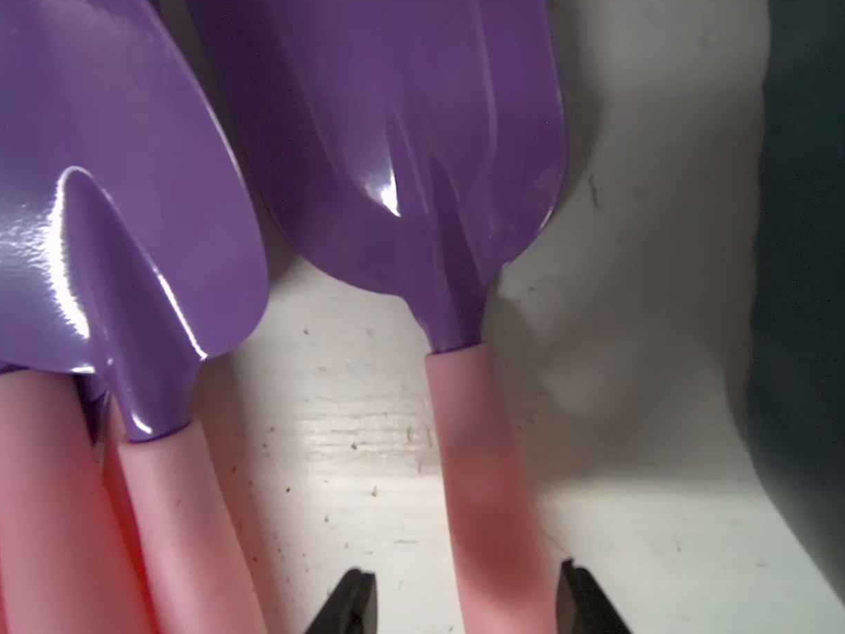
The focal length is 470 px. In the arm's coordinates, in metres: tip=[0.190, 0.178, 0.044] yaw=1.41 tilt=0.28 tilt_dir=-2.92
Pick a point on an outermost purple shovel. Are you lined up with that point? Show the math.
Outermost purple shovel: pixel (479, 475)
Going straight down, the gripper lands at: (470, 547)
Gap right in the picture: about 0.002 m
Gap up in the picture: about 0.014 m
Picture right, in the arm's axes = (cos(yaw), sin(yaw)) = (cos(1.41), sin(1.41)) = (0.160, 0.987)
Picture up, in the arm's axes = (-sin(yaw), cos(yaw)) = (-0.987, 0.160)
Move = gap right * picture right + gap up * picture up = 0.002 * (0.160, 0.987) + 0.014 * (-0.987, 0.160) = (-0.013, 0.004) m
Target = tip + move = (0.190, 0.178) + (-0.013, 0.004) = (0.177, 0.182) m
Length of the move = sqrt((-0.013)^2 + 0.004^2) = 0.014 m
Lined up (within 0.02 m)? 0.014 < 0.02, so yes
